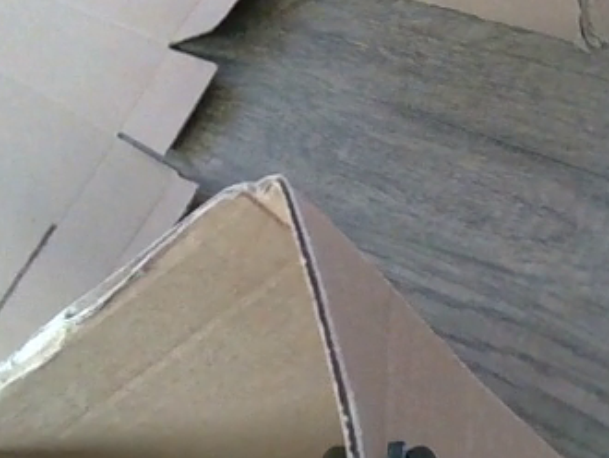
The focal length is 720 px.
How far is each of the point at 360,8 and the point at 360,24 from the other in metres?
0.011

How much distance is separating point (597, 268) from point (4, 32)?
1.487 ft

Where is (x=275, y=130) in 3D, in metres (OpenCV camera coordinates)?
(-0.014, -0.049, 0.359)

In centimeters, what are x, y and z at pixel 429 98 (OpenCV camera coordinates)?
(5.6, -5.8, 31.7)

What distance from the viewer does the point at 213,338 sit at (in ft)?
0.420

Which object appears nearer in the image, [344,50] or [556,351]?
[556,351]

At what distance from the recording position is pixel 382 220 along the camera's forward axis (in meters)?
0.304

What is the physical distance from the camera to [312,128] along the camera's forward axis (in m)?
0.347

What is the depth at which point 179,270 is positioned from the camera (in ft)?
0.380

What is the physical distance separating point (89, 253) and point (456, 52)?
0.216m

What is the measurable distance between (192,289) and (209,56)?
0.311m

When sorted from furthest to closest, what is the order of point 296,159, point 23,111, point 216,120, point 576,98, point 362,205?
1. point 23,111
2. point 216,120
3. point 296,159
4. point 362,205
5. point 576,98

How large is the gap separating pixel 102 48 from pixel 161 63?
61 mm

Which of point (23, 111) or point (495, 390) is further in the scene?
point (23, 111)

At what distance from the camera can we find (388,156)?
316 mm

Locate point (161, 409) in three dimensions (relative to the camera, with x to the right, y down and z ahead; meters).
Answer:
(-0.027, 0.034, 0.139)

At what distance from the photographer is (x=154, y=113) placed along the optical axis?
0.403 metres

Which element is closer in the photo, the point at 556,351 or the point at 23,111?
the point at 556,351

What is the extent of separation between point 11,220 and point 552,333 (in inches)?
12.82

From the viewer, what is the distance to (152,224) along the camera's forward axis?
1.228ft

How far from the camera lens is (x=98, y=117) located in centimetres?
43.5

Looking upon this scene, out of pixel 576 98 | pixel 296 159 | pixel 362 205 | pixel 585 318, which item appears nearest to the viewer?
pixel 585 318

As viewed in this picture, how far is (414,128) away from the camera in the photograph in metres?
0.315
